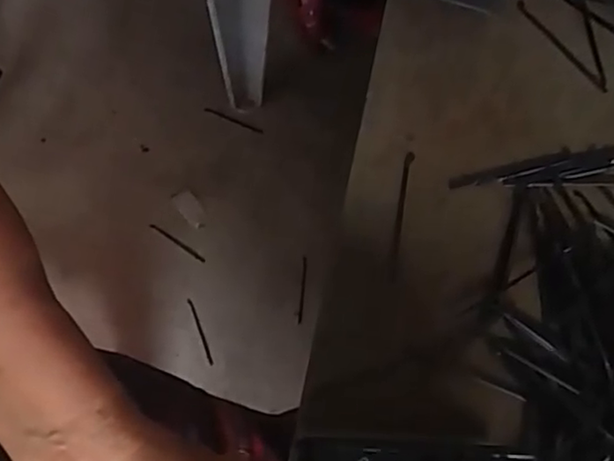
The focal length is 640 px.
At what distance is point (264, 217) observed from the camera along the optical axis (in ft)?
3.373

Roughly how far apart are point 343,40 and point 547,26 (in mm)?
520

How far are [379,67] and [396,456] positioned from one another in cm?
31.3

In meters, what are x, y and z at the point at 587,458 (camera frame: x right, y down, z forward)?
(0.198, 0.161, 0.449)

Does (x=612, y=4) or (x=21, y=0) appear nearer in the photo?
(x=612, y=4)

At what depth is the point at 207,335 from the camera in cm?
97.8

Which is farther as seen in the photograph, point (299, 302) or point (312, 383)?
point (299, 302)

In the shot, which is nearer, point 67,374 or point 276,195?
point 67,374

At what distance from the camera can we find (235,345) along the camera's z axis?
38.33 inches

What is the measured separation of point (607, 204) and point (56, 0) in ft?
3.239

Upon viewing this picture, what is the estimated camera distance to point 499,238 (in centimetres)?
51.5

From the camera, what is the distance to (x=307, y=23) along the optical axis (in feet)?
3.519

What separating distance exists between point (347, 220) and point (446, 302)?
0.329 ft

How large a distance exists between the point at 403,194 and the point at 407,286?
7.6cm

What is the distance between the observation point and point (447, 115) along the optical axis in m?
0.549

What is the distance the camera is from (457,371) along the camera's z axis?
48.1 centimetres

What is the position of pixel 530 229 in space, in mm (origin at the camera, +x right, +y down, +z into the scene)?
(182, -1, 523)

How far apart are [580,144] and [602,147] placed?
0.060 feet

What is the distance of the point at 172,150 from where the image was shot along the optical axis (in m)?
1.069

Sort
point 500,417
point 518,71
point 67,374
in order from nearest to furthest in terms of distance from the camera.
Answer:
point 67,374
point 500,417
point 518,71

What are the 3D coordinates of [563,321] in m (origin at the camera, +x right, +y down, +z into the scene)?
(0.197, 0.070, 0.490)

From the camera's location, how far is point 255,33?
978 mm

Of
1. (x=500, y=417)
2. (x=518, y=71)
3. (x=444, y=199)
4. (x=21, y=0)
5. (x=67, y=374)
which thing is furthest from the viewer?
(x=21, y=0)
